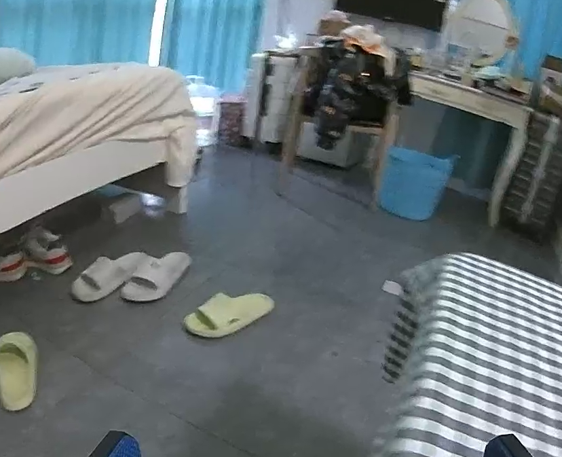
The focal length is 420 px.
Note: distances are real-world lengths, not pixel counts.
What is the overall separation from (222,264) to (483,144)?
6.056 feet

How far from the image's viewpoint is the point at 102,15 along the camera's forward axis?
8.776 feet

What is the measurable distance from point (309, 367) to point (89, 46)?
9.451ft

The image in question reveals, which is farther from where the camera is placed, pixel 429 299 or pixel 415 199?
pixel 415 199

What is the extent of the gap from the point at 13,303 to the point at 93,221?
566 millimetres

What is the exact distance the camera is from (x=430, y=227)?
1.92 m

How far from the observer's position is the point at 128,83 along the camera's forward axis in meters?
1.23

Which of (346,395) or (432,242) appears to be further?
(432,242)

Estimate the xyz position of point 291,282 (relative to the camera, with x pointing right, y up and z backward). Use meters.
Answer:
(0.033, -0.169, -1.314)

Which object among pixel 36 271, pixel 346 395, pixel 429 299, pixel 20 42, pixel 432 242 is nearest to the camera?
pixel 429 299

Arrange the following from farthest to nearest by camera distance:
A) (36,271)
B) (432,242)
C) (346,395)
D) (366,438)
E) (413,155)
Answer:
1. (413,155)
2. (432,242)
3. (36,271)
4. (346,395)
5. (366,438)

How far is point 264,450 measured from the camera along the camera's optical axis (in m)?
0.74

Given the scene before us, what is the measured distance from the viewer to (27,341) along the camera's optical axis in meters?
0.86

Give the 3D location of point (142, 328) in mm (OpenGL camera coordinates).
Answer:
(-363, -247, -1020)

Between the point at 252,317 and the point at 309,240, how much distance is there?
57.4cm

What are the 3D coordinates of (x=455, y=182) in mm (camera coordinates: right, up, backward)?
(1107, 334, -2527)

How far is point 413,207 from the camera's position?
1.92 meters

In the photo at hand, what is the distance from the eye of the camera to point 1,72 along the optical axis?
1.44 metres

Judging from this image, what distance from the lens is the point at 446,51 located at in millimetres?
2253

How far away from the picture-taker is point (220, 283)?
125.4cm

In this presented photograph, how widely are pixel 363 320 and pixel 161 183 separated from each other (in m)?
0.94

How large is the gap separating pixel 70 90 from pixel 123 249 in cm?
58.0

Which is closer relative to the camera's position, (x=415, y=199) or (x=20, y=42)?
(x=415, y=199)
